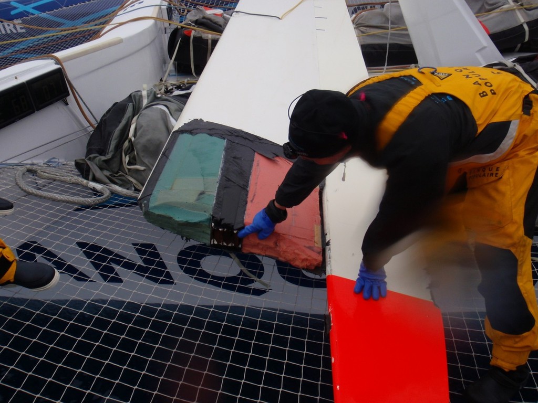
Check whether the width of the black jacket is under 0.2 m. No.
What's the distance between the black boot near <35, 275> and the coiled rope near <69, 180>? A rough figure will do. 0.7 m.
